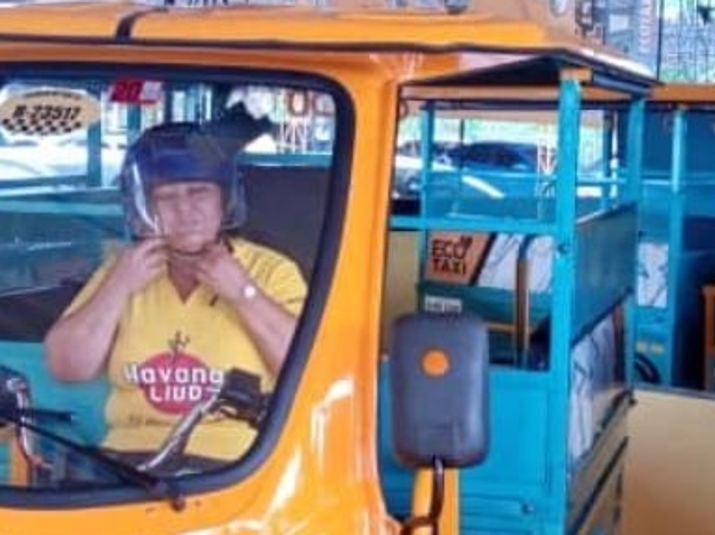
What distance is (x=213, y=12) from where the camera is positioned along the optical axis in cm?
291

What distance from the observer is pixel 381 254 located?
2.92 metres

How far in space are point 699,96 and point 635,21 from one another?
6898 millimetres

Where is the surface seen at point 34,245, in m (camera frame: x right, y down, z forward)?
(-0.60, -0.04, 3.24)

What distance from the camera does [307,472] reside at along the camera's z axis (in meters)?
2.75

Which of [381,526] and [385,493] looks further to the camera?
[385,493]

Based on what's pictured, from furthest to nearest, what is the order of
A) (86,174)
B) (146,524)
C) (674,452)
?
(674,452), (86,174), (146,524)

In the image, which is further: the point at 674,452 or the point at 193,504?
the point at 674,452

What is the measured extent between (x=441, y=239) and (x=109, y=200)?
110 inches

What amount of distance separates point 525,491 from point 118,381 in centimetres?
95

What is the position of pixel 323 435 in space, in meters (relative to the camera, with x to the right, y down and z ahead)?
(-0.05, 0.27, 2.79)

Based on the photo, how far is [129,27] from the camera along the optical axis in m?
2.85

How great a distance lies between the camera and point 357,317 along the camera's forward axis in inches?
113

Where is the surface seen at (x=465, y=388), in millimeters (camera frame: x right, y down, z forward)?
(169, 189, 2678)

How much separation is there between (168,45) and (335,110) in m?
0.30

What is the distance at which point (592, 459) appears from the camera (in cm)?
422

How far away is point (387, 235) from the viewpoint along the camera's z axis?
2.97 metres

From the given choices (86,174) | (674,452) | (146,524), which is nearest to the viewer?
(146,524)

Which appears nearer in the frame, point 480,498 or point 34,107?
point 34,107

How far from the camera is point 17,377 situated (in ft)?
10.2

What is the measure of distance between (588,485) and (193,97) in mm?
1491

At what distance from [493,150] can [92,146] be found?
12.5 m

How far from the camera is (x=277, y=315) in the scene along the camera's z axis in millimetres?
2947
